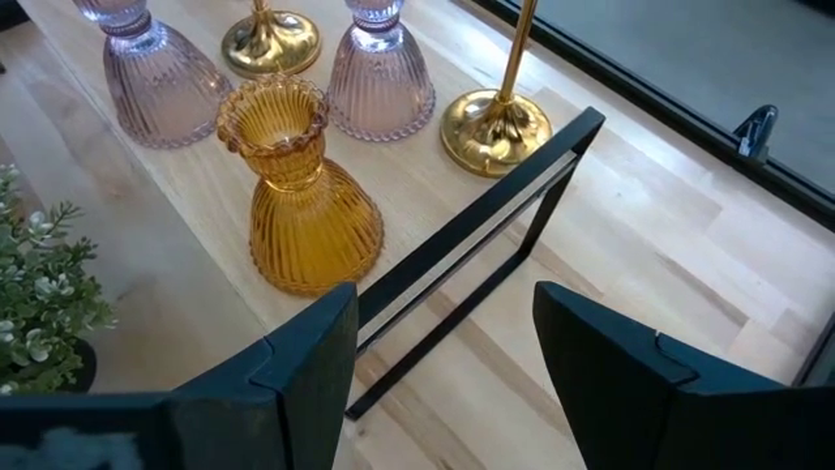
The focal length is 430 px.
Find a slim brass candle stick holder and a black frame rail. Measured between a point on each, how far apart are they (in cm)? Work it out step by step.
Slim brass candle stick holder: at (270, 45), depth ≈ 27.5 cm
Black frame rail: at (564, 149), depth ≈ 21.6 cm
Difference across the image ≈ 18.8 cm
Depth difference = 27.5 - 21.6 = 5.9 cm
Distance = √(difference across the image² + depth difference²) = √(18.8² + 5.9²) = 19.7 cm
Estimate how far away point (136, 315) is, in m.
0.35
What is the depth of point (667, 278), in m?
0.38
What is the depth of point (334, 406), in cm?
8.4
